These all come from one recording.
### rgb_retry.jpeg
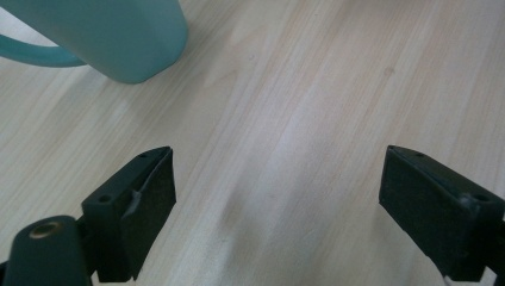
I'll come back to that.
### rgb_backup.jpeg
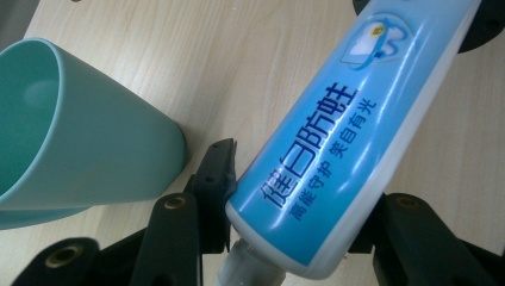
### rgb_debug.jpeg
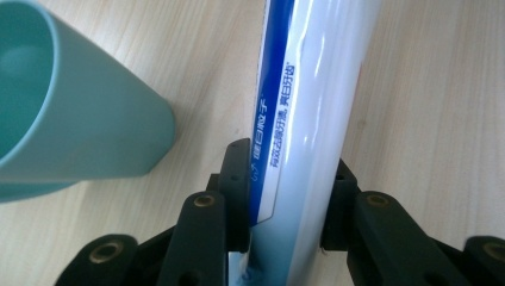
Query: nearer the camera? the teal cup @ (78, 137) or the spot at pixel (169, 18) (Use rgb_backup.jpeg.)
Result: the teal cup @ (78, 137)
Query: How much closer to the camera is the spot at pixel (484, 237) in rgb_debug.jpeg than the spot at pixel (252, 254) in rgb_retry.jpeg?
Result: 7.2 centimeters
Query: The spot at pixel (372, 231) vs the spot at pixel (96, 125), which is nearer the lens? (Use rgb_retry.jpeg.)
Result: the spot at pixel (372, 231)
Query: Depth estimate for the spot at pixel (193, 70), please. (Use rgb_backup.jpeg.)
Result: 22.2 centimeters
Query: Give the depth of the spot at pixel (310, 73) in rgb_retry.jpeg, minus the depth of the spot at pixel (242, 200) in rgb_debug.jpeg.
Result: 8.5 centimeters
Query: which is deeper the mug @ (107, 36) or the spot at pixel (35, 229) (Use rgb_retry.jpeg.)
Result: the mug @ (107, 36)
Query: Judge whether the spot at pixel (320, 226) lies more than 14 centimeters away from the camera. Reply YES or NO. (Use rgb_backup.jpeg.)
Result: NO
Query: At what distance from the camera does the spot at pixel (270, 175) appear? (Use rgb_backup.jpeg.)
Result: 7.2 centimeters
